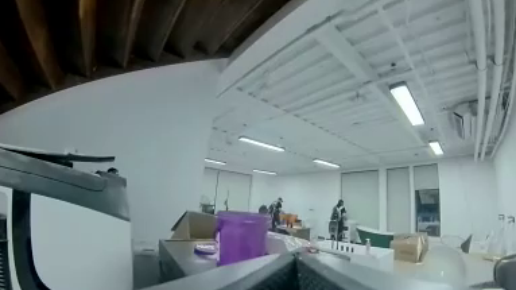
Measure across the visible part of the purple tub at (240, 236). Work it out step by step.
True span: about 14.1 cm
Edge pixels: (216, 238), (267, 238)
Span in the image = 267 - 216 = 51 px
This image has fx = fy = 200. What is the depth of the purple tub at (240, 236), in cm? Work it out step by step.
Distance = focal length * true span / span in the image = 200 * 14.1 / 51 = 55.3 cm
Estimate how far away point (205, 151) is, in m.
1.920
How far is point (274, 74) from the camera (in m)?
2.456
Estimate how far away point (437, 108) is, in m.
2.771
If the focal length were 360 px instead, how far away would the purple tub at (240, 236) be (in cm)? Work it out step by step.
Distance = focal length * true span / span in the image = 360 * 14.1 / 51 = 99.5 cm
